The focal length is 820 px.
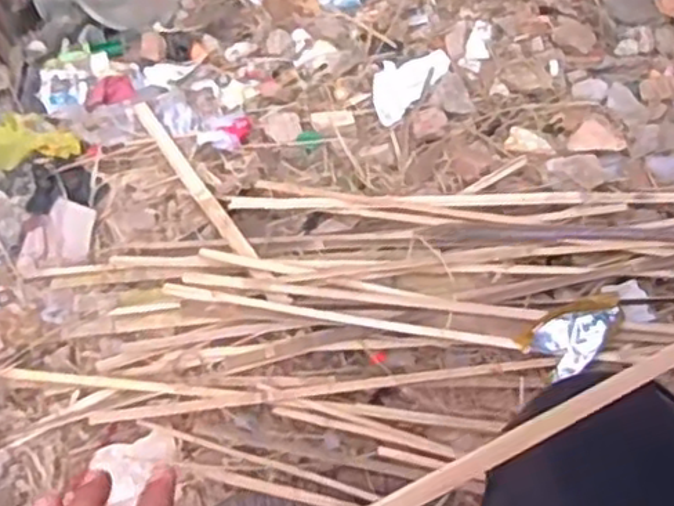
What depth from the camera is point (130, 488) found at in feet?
3.505

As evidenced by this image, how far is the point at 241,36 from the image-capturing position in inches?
62.67

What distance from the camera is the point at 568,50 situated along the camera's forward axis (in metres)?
1.397

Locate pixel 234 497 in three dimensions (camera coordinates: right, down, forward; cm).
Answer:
(-11.5, 29.3, 104.7)

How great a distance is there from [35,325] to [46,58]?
55.0 centimetres

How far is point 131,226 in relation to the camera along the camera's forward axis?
1.363 m

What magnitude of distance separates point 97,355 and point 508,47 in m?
0.828

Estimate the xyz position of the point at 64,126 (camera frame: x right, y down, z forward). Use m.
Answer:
(-0.439, -0.214, 1.495)

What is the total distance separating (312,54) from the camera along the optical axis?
1.527 m

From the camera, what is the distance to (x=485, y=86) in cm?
139.7

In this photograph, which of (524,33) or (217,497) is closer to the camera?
(217,497)

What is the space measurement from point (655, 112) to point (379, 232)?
1.651ft

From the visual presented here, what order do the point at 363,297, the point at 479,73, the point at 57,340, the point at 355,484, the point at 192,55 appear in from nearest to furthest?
the point at 355,484, the point at 363,297, the point at 57,340, the point at 479,73, the point at 192,55

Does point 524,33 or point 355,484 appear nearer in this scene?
point 355,484

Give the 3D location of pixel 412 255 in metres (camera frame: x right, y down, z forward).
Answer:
(0.110, 0.003, 1.158)

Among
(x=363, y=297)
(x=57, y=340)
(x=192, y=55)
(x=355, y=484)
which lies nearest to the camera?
(x=355, y=484)

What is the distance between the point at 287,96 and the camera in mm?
1462

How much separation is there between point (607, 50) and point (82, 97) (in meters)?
0.924

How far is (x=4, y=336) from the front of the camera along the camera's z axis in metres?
1.271

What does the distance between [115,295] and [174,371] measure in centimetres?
16.6

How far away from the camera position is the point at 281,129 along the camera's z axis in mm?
1383

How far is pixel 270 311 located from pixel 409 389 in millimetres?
219

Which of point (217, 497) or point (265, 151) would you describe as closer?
point (217, 497)
